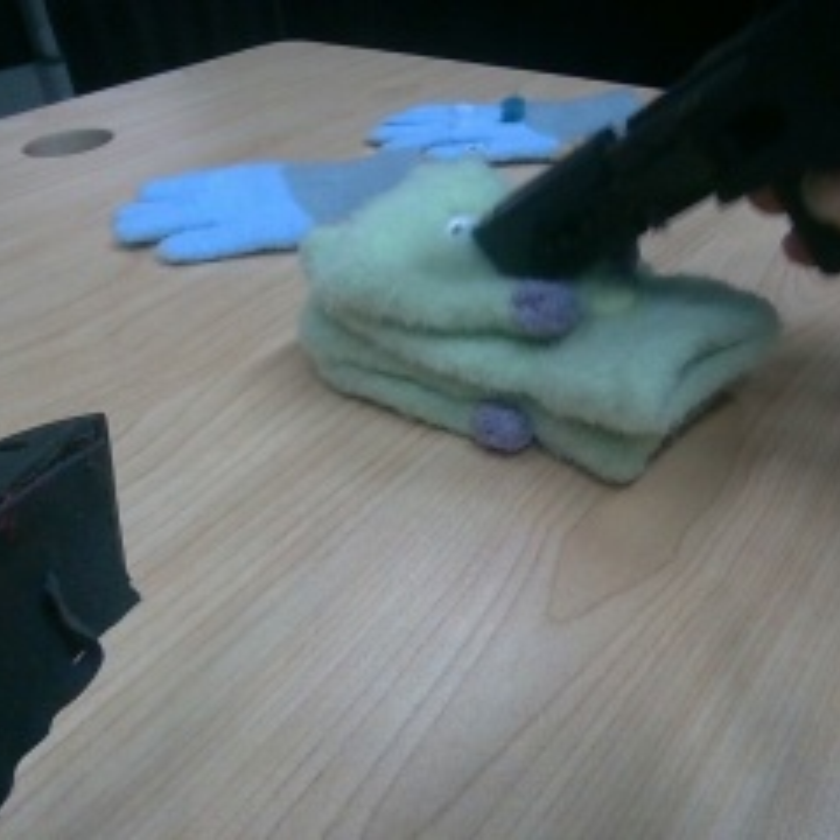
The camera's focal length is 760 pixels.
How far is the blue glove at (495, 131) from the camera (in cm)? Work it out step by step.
Physical size ≈ 12.0 cm
Edge pixels: (369, 140), (610, 124)
Apparent size = sqrt((610 - 369)^2 + (140 - 124)^2) = 242 px
Depth = focal length * physical size / apparent size = 760 * 12.0 / 242 = 37.7 cm
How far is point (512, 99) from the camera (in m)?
0.396
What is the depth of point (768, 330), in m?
0.185
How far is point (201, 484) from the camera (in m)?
0.193
